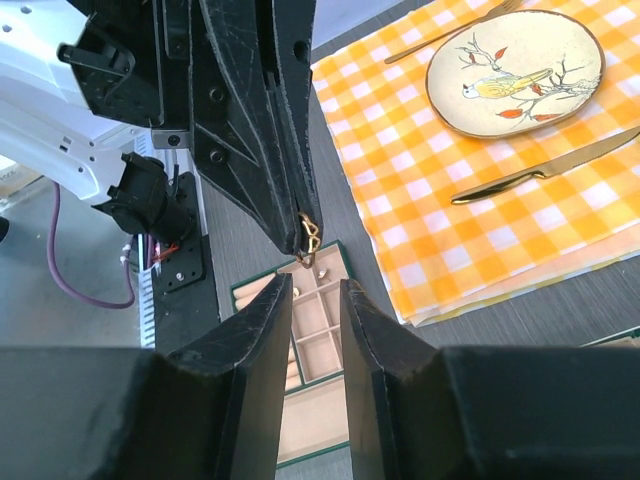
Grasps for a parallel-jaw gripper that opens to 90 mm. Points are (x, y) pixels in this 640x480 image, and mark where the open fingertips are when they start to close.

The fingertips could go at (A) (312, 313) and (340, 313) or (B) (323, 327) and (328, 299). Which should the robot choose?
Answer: A

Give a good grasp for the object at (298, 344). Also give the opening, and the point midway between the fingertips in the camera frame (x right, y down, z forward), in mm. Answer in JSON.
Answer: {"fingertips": [[290, 349], [338, 316]], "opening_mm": 69, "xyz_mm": [-8, 108, 450]}

